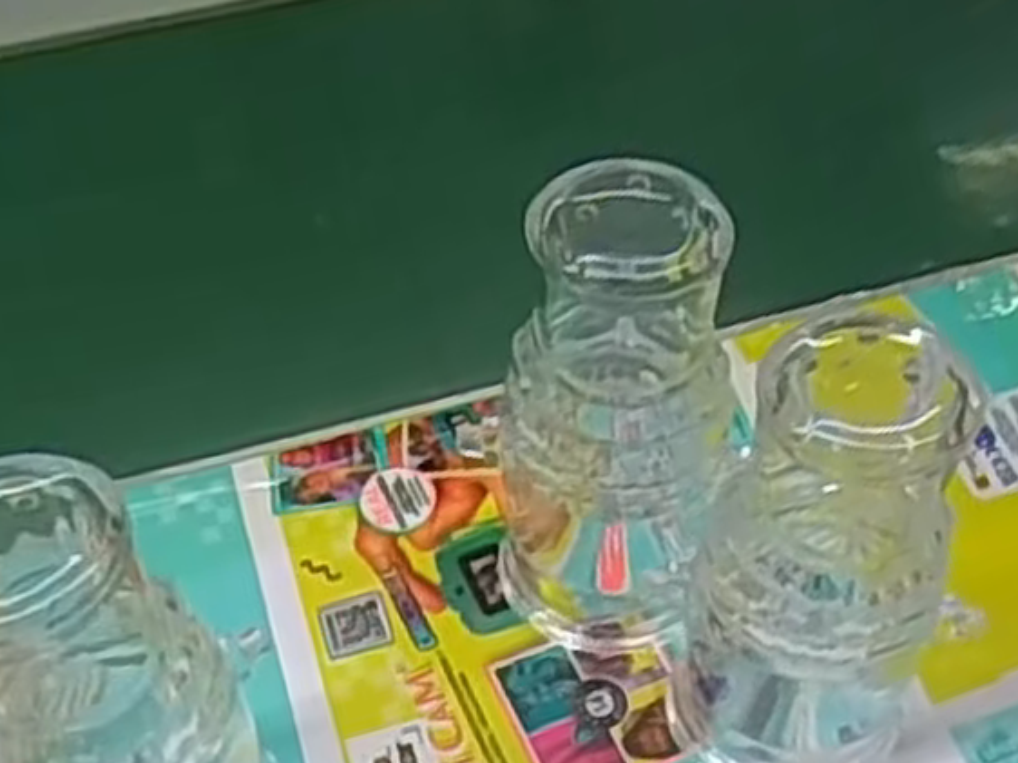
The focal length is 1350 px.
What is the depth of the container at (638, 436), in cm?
42.8
